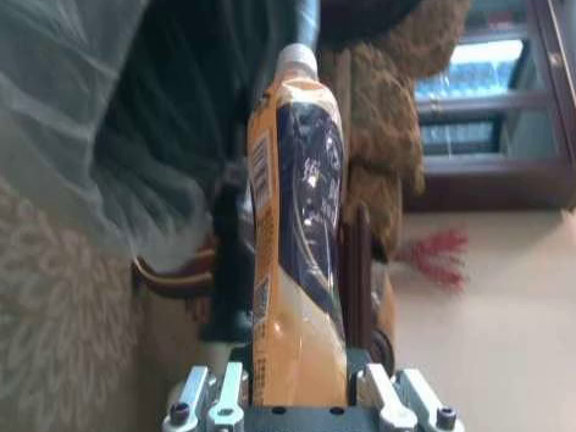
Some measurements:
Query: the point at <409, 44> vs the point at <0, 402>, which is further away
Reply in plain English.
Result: For the point at <409, 44> versus the point at <0, 402>, the deeper object is the point at <409, 44>.
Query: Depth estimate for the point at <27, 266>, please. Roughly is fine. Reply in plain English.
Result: The scene depth at the point at <27, 266> is 556 mm.
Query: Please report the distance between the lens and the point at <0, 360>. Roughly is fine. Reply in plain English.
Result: Seen from the camera, the point at <0, 360> lies at a depth of 513 mm.
